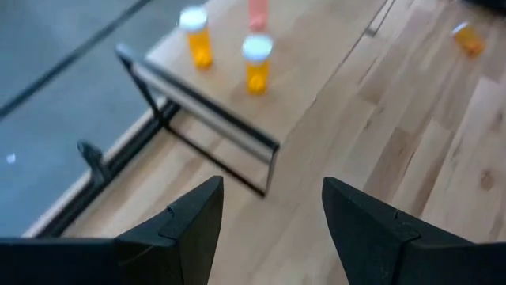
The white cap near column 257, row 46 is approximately 2.6 centimetres in width.
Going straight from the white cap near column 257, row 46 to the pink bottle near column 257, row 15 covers 10.1 centimetres.
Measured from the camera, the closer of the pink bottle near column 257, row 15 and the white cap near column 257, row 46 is the white cap.
